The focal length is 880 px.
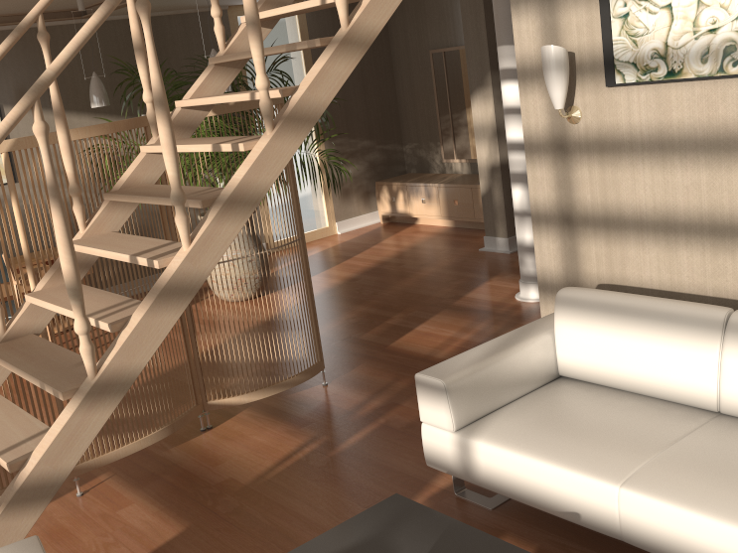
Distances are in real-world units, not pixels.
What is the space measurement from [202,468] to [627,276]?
2.13 metres

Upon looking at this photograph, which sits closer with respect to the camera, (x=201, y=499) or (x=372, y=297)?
(x=201, y=499)

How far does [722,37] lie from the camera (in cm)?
325

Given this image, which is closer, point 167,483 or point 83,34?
point 83,34

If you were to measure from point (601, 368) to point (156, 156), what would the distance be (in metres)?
2.11

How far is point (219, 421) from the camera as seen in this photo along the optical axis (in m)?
4.68

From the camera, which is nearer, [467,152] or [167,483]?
[167,483]

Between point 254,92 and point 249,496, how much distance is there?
172 cm

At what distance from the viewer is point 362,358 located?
5.34 meters

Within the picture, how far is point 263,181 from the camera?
10.5 ft

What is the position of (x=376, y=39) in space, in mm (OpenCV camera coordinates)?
(85, -2528, 9303)

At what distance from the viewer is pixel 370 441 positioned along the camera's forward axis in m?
4.20

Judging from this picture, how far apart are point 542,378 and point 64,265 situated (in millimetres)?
1908

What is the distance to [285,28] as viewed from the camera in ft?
28.1

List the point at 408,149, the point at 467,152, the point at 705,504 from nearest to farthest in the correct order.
1. the point at 705,504
2. the point at 467,152
3. the point at 408,149

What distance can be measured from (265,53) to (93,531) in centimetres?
214

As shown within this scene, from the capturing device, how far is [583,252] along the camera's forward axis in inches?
158

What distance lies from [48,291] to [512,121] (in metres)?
3.31

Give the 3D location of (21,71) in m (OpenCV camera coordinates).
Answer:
(-2.80, -1.65, 6.97)

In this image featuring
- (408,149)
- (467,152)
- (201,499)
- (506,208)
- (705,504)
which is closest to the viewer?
(705,504)

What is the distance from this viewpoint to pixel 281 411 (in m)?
4.70

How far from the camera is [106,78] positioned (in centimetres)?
743

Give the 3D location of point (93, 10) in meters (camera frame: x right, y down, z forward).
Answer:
(-2.24, -2.16, 7.03)
